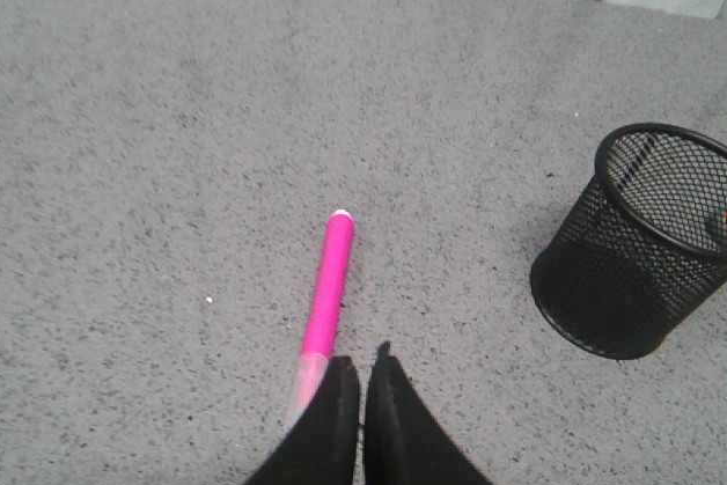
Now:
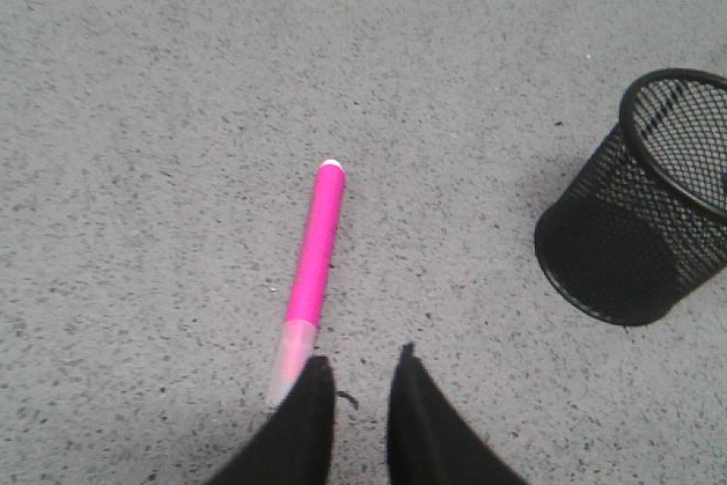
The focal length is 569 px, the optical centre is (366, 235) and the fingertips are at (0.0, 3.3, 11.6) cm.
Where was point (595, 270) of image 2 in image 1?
[586, 306]
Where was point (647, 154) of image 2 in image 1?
[622, 200]
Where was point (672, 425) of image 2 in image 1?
[665, 452]
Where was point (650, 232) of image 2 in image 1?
[634, 270]
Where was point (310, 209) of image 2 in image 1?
[323, 254]
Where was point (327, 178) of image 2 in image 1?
[337, 226]
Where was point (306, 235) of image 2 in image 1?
[319, 277]
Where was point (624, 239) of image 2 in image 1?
[612, 277]
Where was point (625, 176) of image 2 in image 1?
[610, 220]
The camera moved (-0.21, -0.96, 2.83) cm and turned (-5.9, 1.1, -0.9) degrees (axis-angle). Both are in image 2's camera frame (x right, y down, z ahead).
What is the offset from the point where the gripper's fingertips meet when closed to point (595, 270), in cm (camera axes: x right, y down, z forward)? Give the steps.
Same point in image 1: (586, 306)
Lens distortion: small
Corrected for the turn = (586, 306) rotated by (5.9, -1.1, 0.9) degrees = (571, 250)
Shift in x = 571 - 595 = -24 px
Pixels from centre = 571 - 366 = 205 px
Depth = (focal length * move right - pixels from centre * move ahead) / shift = (569 * (-0.21) - 205 * 2.83) / (-24) = (-119.49 - 580.15) / (-24) = -699.64 / (-24) = 29.2 cm
Right of the camera = (x - centre x) * depth / focal length = (595 - 366) * 29.2 / 569 = 11.8 cm
Down from the camera = (y - centre y) * depth / focal length = (270 - 235) * 29.2 / 569 = 1.8 cm
From the fingertips = (right, down, depth) - fingertips = (11.8, 1.8, 29.2) - (0.0, 3.3, 11.6) = (11.8, -1.5, 17.6) cm
If I closed now, would that point be between the fingertips? no
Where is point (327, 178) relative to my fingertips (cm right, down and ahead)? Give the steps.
Same point in image 1: (337, 226)
Lens distortion: small
Corrected for the turn = (337, 226) rotated by (5.9, -1.1, 0.9) degrees = (326, 166)
Shift in y = 166 - 178 = -12 px
Pixels from centre = 166 - 235 = -69 px
Depth = (focal length * move down - pixels from centre * move ahead) / shift = (569 * (-0.96) - (-69) * 2.83) / (-12) = (-546.24 - (-195.27)) / (-12) = -350.97 / (-12) = 29.2 cm
Right of the camera = (x - centre x) * depth / focal length = (327 - 366) * 29.2 / 569 = -2.0 cm
Down from the camera = (y - centre y) * depth / focal length = (178 - 235) * 29.2 / 569 = -2.9 cm
From the fingertips = (right, down, depth) - fingertips = (-2.0, -2.9, 29.2) - (0.0, 3.3, 11.6) = (-2.0, -6.2, 17.6) cm
If I closed now, would that point be between the fingertips? no
